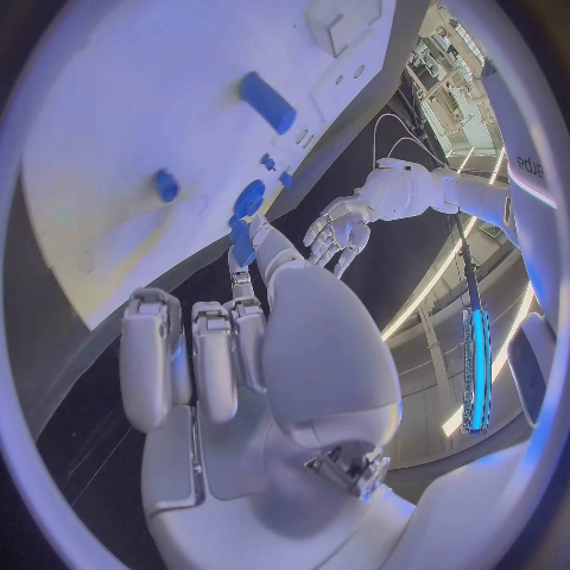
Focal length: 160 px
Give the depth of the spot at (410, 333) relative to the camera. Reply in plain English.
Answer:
92.3 inches.
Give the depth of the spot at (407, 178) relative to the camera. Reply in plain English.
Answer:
9.1 inches.
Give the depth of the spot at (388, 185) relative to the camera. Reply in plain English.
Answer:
9.5 inches.
